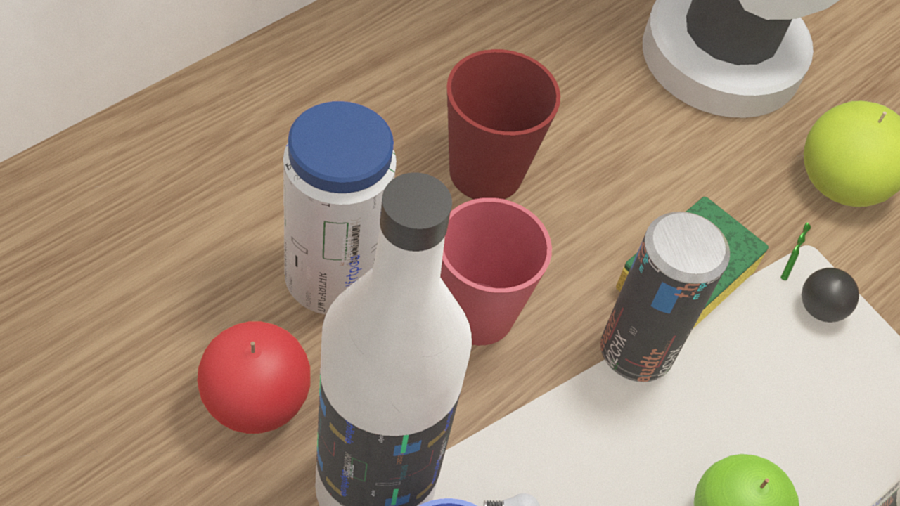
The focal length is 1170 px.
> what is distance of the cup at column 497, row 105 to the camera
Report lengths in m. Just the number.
0.882
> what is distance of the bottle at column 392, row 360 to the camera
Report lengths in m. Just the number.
0.558
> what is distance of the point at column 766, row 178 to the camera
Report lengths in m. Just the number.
0.928
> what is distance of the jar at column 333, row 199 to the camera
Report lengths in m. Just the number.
0.701
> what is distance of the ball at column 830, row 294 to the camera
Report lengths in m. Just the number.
0.826
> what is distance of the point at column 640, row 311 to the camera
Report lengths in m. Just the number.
0.744
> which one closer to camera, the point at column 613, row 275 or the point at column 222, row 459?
point at column 222, row 459
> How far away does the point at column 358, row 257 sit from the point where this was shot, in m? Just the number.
0.754
